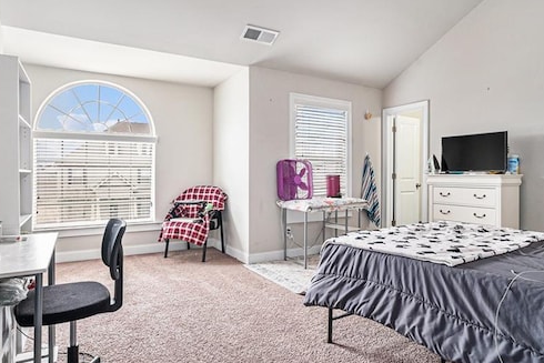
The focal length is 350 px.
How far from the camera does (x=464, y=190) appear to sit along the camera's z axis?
381 centimetres

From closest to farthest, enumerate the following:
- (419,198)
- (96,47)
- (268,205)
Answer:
(96,47)
(268,205)
(419,198)

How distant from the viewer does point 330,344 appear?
2.23 meters

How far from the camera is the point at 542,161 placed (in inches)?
145

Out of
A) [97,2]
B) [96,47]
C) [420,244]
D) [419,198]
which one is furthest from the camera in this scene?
[419,198]

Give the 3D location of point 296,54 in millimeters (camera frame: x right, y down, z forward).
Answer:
(310, -1564, 4294)

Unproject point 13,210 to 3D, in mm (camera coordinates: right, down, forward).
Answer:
(-1559, 175, 2118)

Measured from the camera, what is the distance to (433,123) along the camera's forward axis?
15.4 ft

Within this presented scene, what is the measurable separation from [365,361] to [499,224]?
2.40m

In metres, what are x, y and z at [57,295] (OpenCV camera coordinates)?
(-1.06, 0.56, 1.72)

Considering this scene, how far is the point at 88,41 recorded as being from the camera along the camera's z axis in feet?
11.6

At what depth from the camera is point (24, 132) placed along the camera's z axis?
8.81 feet

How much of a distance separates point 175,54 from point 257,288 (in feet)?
8.87

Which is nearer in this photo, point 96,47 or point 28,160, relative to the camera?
point 28,160

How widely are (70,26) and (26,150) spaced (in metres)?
1.44

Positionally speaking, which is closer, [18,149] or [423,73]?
[18,149]

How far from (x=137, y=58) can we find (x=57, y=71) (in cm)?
115

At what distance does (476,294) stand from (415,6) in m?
3.61

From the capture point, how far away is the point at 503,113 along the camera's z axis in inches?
157

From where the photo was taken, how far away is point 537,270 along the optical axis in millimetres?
1470

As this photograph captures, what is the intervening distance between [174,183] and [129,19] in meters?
2.34

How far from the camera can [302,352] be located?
7.03 ft

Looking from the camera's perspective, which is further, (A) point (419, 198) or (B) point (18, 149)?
(A) point (419, 198)
